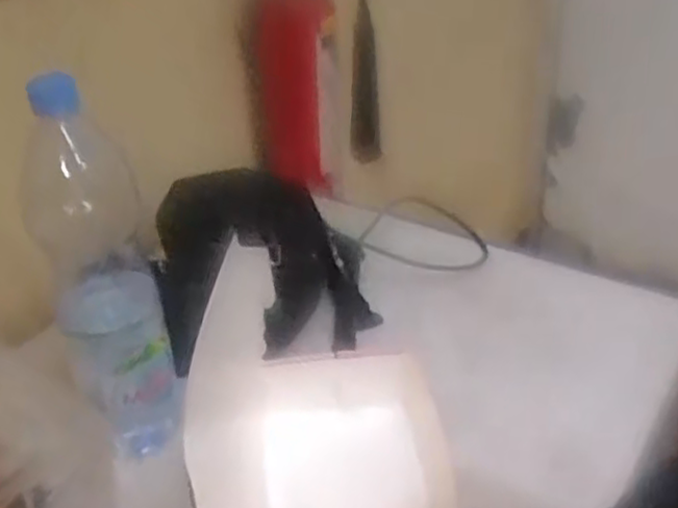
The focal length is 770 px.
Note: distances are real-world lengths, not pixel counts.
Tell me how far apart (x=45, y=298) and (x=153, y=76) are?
36.4 cm

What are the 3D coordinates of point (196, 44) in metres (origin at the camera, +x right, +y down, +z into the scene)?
(-0.179, -0.264, 0.965)

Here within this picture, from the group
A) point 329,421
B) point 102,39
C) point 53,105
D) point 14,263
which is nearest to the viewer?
point 53,105

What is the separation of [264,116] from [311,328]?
36.9cm

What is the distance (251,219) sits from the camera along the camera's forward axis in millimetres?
759

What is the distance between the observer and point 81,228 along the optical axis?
0.584 meters

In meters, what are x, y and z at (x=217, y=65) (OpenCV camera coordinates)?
(-0.156, -0.242, 0.985)

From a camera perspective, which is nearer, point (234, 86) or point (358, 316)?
point (358, 316)

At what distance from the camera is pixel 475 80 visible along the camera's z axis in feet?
2.947

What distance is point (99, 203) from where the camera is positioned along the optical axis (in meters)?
0.573

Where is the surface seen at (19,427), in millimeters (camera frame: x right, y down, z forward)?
(-232, 126, 557)

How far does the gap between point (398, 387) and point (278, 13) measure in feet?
1.713

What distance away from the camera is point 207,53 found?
3.196ft

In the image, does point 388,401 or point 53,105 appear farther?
point 388,401

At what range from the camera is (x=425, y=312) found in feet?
2.662

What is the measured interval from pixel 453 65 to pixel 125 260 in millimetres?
427

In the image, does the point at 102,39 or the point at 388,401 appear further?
the point at 102,39

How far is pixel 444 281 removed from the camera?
2.697 ft

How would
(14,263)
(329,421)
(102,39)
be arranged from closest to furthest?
(329,421)
(14,263)
(102,39)

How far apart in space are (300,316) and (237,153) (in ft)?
1.248

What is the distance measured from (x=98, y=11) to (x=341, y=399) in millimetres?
612

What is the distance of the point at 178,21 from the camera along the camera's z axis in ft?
3.097

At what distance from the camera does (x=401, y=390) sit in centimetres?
56.6
